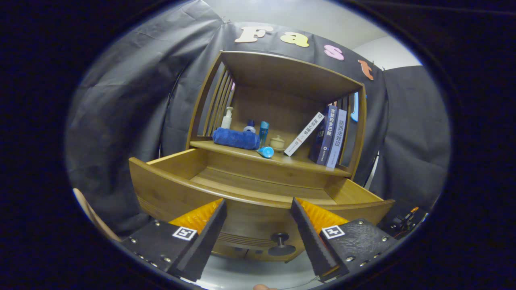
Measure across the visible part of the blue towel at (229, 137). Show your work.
Physical size ≈ 16.4 cm
Endpoints: (213, 136), (259, 141)
Apparent size = √((259 − 213)² + (141 − 136)²) = 46 px
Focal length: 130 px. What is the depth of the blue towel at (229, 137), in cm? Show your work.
Depth = focal length × physical size / apparent size = 130 × 16.4 / 46 = 46.3 cm
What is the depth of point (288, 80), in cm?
50.1
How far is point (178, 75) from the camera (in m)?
0.57
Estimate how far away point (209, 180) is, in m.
0.38
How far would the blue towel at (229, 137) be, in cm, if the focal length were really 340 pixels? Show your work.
Depth = focal length × physical size / apparent size = 340 × 16.4 / 46 = 121.2 cm
